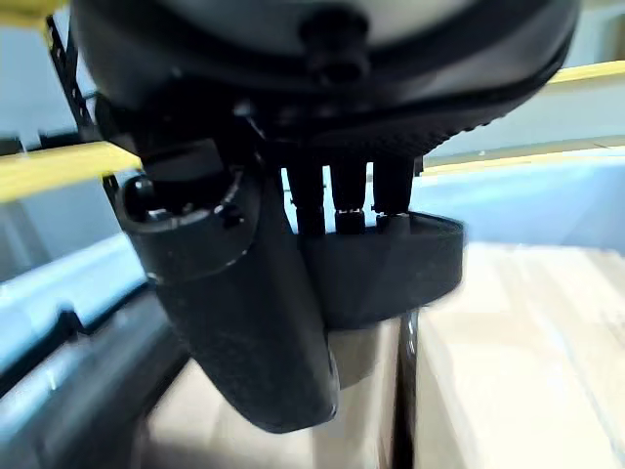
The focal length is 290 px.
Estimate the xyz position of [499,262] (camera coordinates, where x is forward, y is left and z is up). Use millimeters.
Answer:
(284, -181, -17)

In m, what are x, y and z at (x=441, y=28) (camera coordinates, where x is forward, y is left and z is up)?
(0.048, -0.021, 0.035)

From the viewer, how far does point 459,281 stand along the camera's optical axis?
94mm

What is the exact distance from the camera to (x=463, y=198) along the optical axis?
12.50 inches

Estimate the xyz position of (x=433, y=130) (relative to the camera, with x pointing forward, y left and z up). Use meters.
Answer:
(0.070, -0.029, 0.027)

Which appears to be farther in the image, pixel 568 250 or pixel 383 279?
pixel 568 250

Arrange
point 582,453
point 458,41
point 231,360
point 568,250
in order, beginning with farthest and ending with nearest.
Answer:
point 568,250 → point 582,453 → point 231,360 → point 458,41

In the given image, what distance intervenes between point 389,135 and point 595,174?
0.320m

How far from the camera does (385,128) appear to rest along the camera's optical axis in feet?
0.215

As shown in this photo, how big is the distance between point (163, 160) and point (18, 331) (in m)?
0.288

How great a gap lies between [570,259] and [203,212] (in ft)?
1.098

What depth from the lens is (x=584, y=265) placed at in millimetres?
257

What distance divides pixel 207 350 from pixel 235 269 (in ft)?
0.079

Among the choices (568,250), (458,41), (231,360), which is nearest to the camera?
(458,41)

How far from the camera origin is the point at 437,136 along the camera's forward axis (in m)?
0.074

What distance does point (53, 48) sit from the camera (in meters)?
0.722

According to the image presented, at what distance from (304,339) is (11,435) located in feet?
0.858

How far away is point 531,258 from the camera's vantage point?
11.03 inches

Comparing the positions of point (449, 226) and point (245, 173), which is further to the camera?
point (449, 226)

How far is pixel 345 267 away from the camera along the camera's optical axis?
85 millimetres

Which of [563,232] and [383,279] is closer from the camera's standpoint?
[383,279]

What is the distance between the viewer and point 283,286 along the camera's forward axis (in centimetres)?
6.8
